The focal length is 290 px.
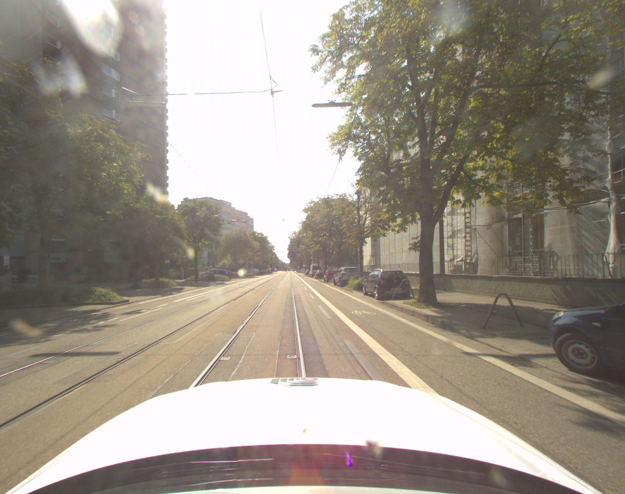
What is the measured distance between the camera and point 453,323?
25.4 feet

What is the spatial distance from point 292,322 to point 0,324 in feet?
27.9

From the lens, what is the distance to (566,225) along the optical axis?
603 inches

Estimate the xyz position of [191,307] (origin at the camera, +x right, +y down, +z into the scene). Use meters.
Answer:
(-4.93, 2.44, 11.29)

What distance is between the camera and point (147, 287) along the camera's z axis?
23.8 metres

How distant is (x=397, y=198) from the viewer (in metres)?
12.6

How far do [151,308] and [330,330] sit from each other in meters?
8.62

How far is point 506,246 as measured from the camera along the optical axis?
21.3m

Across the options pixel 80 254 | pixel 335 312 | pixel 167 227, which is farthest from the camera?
pixel 80 254

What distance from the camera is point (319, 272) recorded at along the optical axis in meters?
45.0

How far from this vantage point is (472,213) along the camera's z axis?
20.1 metres

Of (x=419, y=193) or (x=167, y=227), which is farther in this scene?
(x=167, y=227)

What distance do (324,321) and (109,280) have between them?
3610 centimetres

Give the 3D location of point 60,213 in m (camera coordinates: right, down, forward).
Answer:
(-13.05, -1.69, 14.23)

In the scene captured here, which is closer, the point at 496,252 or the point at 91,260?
the point at 496,252

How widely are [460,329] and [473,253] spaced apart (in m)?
17.2

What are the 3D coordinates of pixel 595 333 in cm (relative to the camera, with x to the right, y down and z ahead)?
(396, 121, 435)

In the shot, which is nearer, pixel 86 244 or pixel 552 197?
pixel 552 197

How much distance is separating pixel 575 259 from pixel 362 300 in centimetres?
1134

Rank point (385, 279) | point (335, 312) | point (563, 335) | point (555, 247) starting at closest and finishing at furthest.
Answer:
point (563, 335)
point (335, 312)
point (385, 279)
point (555, 247)

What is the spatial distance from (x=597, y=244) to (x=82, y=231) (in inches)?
1001

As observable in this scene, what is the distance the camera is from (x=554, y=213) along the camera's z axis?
17.9 m

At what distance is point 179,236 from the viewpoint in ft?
86.5
